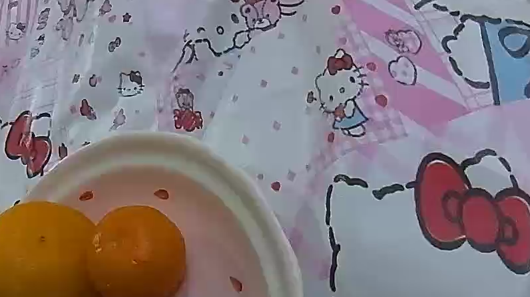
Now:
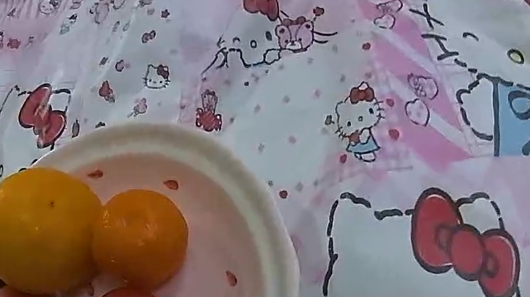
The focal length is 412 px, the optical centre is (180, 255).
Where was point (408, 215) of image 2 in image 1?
[410, 189]
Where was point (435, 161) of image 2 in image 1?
[431, 123]
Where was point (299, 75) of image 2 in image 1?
[273, 54]
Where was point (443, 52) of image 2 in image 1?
[420, 0]
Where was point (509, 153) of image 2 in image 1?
[511, 99]
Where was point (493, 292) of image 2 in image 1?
[514, 261]
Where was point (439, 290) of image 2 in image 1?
[455, 267]
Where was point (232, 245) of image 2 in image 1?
[231, 249]
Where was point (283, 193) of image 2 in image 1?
[276, 185]
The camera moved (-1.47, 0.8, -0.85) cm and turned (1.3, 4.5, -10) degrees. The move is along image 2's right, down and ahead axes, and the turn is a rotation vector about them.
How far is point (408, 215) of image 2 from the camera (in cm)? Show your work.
In image 1: (410, 189)
Lens distortion: too large to triangulate
Depth ~ 13.3 cm
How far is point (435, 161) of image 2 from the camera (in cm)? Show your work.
In image 1: (431, 123)
Lens distortion: too large to triangulate
Depth ~ 13.3 cm
